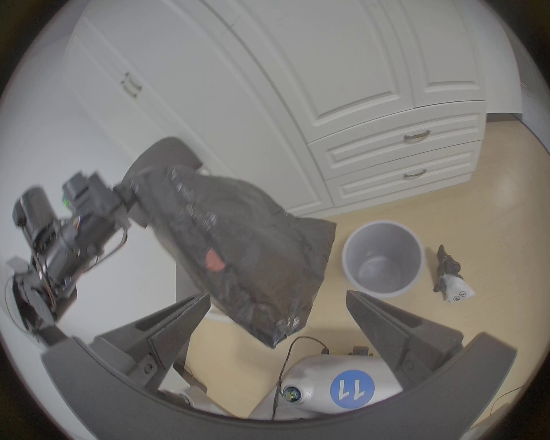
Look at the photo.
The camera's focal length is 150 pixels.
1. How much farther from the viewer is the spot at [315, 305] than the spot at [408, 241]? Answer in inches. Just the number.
9.3
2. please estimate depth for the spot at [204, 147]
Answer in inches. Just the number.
20.9
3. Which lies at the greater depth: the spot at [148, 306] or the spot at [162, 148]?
spot at [148, 306]
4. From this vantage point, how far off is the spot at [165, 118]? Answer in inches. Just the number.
16.5
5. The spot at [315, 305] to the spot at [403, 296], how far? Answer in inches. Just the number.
14.2
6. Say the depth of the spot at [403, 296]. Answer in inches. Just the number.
16.0
